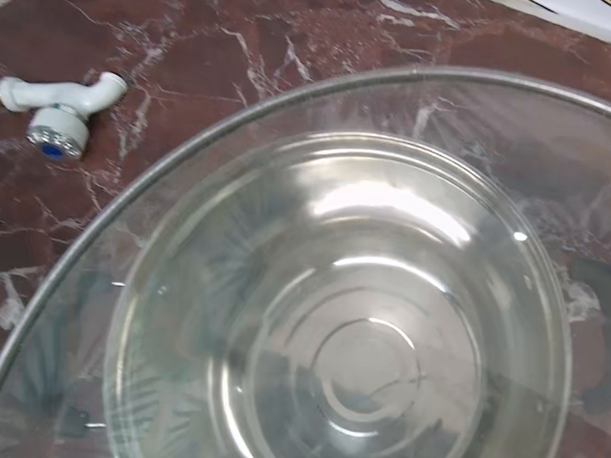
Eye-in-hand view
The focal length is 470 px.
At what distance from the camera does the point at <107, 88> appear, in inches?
20.2 in
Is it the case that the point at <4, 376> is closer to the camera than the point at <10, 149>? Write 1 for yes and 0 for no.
1
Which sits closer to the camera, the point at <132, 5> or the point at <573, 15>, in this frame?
The point at <573, 15>
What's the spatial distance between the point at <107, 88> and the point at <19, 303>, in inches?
7.5 in
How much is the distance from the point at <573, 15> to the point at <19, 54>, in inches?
22.1 in
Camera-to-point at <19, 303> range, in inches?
18.2 in
